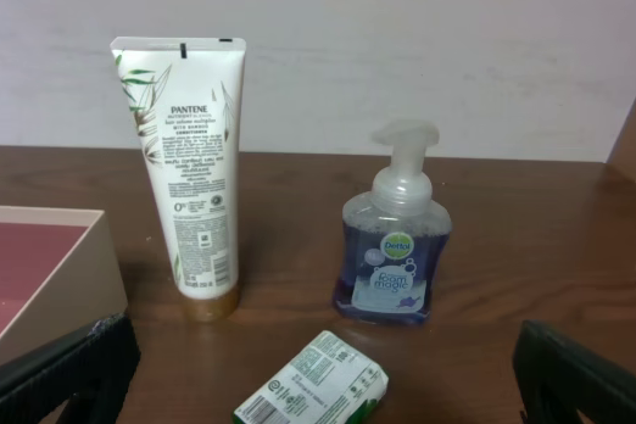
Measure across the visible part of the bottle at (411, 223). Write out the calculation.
True span ≈ 7.8 cm
Endpoints: (343, 216), (451, 228)
Span in the image = √((451 − 343)² + (228 − 216)²) = 109 px
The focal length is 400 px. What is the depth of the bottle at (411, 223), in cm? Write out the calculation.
Depth = focal length × true span / span in the image = 400 × 7.8 / 109 = 28.6 cm
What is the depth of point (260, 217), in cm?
45.5
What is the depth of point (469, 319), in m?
0.336
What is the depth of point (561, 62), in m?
0.564
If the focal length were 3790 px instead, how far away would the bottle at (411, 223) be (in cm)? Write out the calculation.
Depth = focal length × true span / span in the image = 3790 × 7.8 / 109 = 271.2 cm
